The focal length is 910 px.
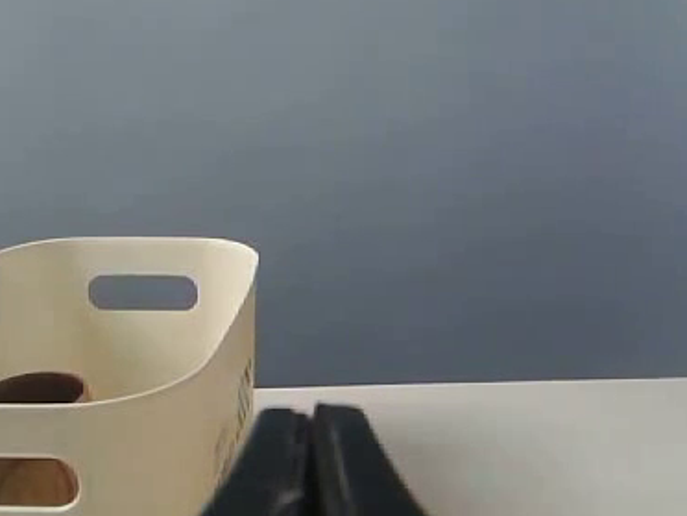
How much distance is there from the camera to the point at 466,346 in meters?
0.960

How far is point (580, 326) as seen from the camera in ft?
3.157

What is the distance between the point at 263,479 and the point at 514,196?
845 mm

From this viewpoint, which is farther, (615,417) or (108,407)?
(615,417)

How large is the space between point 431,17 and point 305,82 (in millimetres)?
133

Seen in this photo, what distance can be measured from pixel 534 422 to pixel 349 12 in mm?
421

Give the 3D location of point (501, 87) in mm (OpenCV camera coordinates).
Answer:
(153, -165, 882)

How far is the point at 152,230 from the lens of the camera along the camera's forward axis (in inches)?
35.52

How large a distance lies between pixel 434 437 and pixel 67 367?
254mm

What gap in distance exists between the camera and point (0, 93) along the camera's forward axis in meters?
0.852

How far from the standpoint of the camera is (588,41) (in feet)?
2.872

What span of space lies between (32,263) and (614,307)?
0.610m

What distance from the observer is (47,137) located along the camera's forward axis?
86.7cm

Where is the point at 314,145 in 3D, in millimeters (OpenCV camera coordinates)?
(-28, -110, 885)

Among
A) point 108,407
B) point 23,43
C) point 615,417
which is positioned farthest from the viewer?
point 23,43

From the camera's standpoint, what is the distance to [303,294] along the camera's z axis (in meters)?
0.932

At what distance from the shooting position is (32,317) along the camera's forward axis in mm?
594

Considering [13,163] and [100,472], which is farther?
[13,163]

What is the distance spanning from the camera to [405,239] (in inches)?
36.26

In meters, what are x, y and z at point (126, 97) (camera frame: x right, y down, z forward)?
(-0.207, -0.153, 0.860)

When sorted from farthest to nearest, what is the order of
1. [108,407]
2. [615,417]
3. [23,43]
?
[23,43] → [615,417] → [108,407]

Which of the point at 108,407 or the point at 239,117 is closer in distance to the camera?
the point at 108,407

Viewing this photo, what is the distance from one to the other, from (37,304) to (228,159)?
1.067 ft
